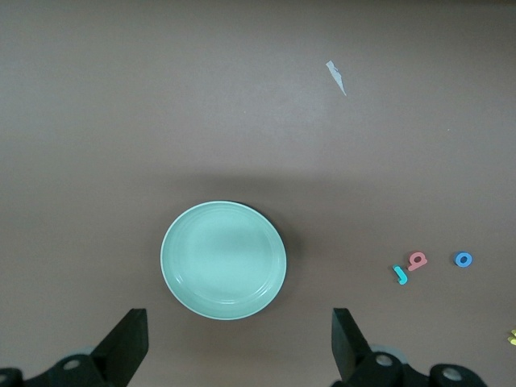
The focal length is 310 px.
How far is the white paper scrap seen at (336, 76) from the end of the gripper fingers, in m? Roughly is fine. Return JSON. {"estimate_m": 0.40}
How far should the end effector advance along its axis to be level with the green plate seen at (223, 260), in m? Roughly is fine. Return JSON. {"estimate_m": 0.34}
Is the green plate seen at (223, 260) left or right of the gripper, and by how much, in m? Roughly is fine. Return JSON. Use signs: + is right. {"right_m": -0.05}
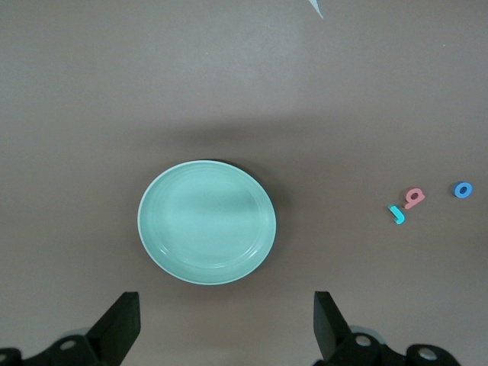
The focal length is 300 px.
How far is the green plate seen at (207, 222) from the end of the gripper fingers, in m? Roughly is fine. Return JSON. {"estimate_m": 0.29}
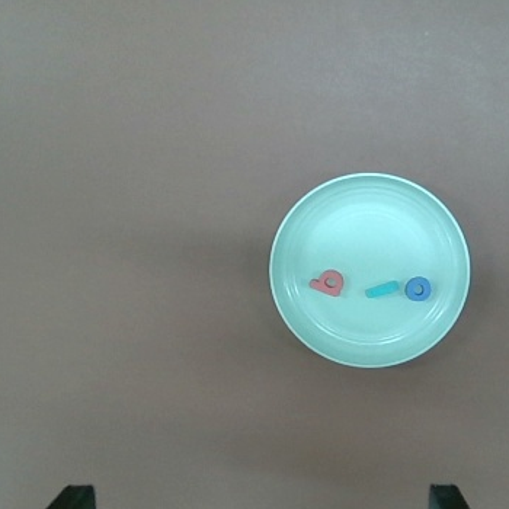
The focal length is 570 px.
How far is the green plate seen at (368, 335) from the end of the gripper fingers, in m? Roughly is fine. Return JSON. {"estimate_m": 0.44}
